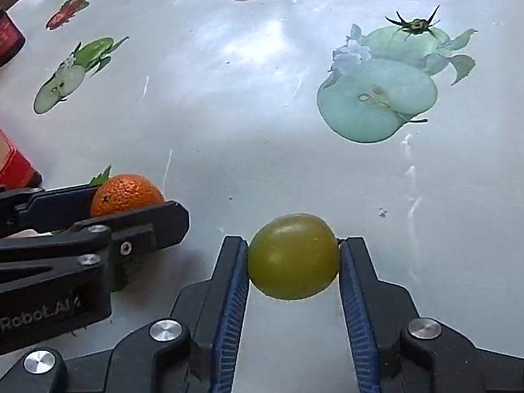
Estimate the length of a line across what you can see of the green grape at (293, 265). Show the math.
Physical size: about 2.5 cm
Edge pixels: (289, 215), (297, 299)
Size in pixels = sqrt((297 - 289)^2 + (299 - 215)^2) = 84 px
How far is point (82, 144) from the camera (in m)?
0.26
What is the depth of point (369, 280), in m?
0.10
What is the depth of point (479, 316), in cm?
12.8
